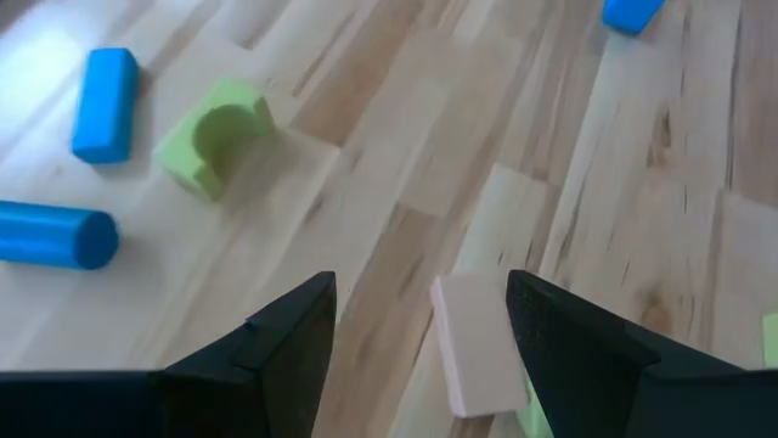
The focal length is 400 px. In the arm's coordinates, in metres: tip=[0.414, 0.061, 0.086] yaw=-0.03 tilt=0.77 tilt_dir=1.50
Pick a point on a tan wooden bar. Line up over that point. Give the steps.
Tan wooden bar: at (468, 344)
Where the gripper would land: (405, 341)
Offset right in the image: about 0.026 m
Offset up in the image: about -0.005 m
Image right, in the arm's axes = (cos(yaw), sin(yaw)) = (cos(-0.03), sin(-0.03)) = (1.000, -0.030)
Image up, in the arm's axes = (-sin(yaw), cos(yaw)) = (0.030, 1.000)
Move = offset right * image right + offset up * image up = 0.026 * (1.000, -0.030) + (-0.005) * (0.030, 1.000) = (0.026, -0.006) m
New position = tip + move = (0.414, 0.061) + (0.026, -0.006) = (0.440, 0.055) m
Length of the move = sqrt(0.026^2 + (-0.006)^2) = 0.027 m
Lined up already (within 0.02 m)? 0.027 >= 0.02, so no
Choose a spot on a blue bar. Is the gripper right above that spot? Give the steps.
Blue bar: at (103, 86)
Where the gripper would land: (405, 341)
Offset right in the image: about -0.182 m
Offset up in the image: about 0.146 m
Image right, in the arm's axes = (cos(yaw), sin(yaw)) = (cos(-0.03), sin(-0.03)) = (1.000, -0.030)
Image up, in the arm's axes = (-sin(yaw), cos(yaw)) = (0.030, 1.000)
Move = offset right * image right + offset up * image up = -0.182 * (1.000, -0.030) + 0.146 * (0.030, 1.000) = (-0.178, 0.151) m
New position = tip + move = (0.414, 0.061) + (-0.178, 0.151) = (0.236, 0.212) m
Length of the move = sqrt((-0.178)^2 + 0.151^2) = 0.233 m
Lined up (within 0.02 m)? 0.233 >= 0.02, so no
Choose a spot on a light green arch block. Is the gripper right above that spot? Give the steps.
Light green arch block: at (218, 134)
Where the gripper would land: (405, 341)
Offset right in the image: about -0.107 m
Offset up in the image: about 0.112 m
Image right, in the arm's axes = (cos(yaw), sin(yaw)) = (cos(-0.03), sin(-0.03)) = (1.000, -0.030)
Image up, in the arm's axes = (-sin(yaw), cos(yaw)) = (0.030, 1.000)
Move = offset right * image right + offset up * image up = -0.107 * (1.000, -0.030) + 0.112 * (0.030, 1.000) = (-0.104, 0.115) m
New position = tip + move = (0.414, 0.061) + (-0.104, 0.115) = (0.310, 0.176) m
Length of the move = sqrt((-0.104)^2 + 0.115^2) = 0.155 m
Lined up (within 0.02 m)? 0.155 >= 0.02, so no
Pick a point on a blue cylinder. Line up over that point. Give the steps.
Blue cylinder: at (55, 234)
Where the gripper would land: (405, 341)
Offset right in the image: about -0.170 m
Offset up in the image: about 0.045 m
Image right, in the arm's axes = (cos(yaw), sin(yaw)) = (cos(-0.03), sin(-0.03)) = (1.000, -0.030)
Image up, in the arm's axes = (-sin(yaw), cos(yaw)) = (0.030, 1.000)
Move = offset right * image right + offset up * image up = -0.170 * (1.000, -0.030) + 0.045 * (0.030, 1.000) = (-0.169, 0.050) m
New position = tip + move = (0.414, 0.061) + (-0.169, 0.050) = (0.245, 0.111) m
Length of the move = sqrt((-0.169)^2 + 0.050^2) = 0.176 m
Lined up already (within 0.02 m)? 0.176 >= 0.02, so no
